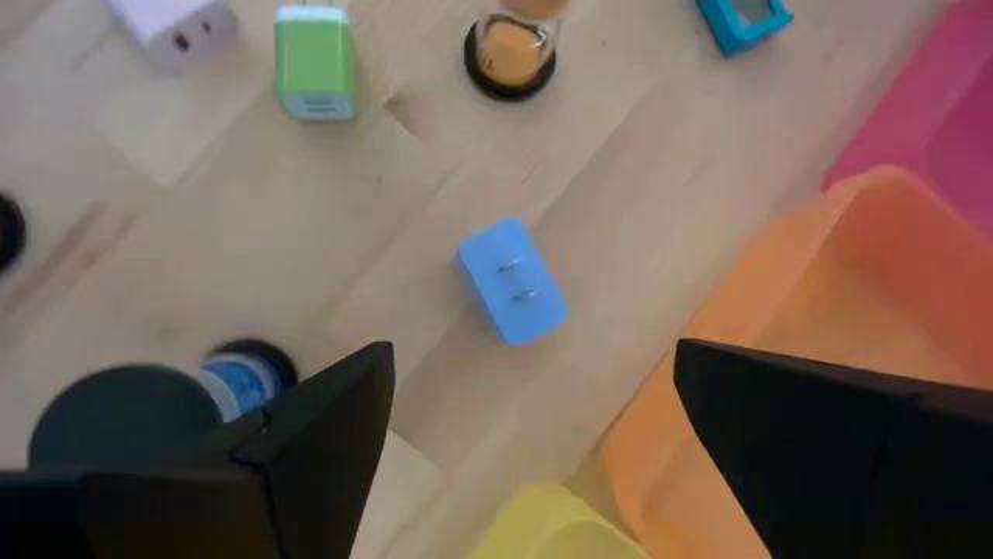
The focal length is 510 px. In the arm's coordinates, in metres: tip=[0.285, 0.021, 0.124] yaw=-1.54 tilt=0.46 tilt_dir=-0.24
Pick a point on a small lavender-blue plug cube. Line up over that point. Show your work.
Small lavender-blue plug cube: at (512, 291)
Spot straight below the gripper: (476, 341)
Gap right in the image ~ 0.009 m
Gap up in the image ~ 0.021 m
Image right, in the arm's axes = (cos(yaw), sin(yaw)) = (cos(-1.54), sin(-1.54)) = (0.031, -1.000)
Image up, in the arm's axes = (-sin(yaw), cos(yaw)) = (1.000, 0.031)
Move = gap right * image right + gap up * image up = 0.009 * (0.031, -1.000) + 0.021 * (1.000, 0.031) = (0.021, -0.008) m
New position = tip + move = (0.285, 0.021) + (0.021, -0.008) = (0.306, 0.013) m
Length of the move = sqrt(0.021**2 + (-0.008)**2) = 0.022 m
Lined up to begin with (within 0.02 m)? 0.022 >= 0.02, so no
